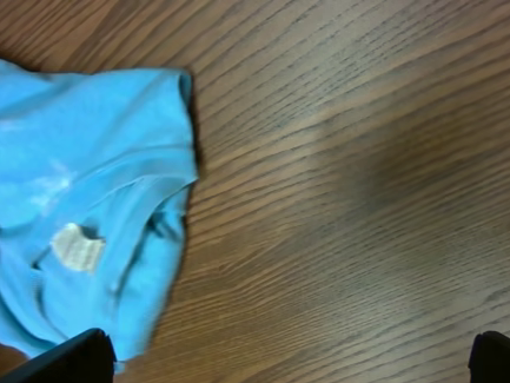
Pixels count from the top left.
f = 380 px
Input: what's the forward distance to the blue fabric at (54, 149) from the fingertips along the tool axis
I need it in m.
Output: ~0.196m.
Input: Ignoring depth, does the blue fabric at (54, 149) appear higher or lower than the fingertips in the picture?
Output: Higher.
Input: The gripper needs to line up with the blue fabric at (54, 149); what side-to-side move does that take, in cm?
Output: Left by 17.3cm.
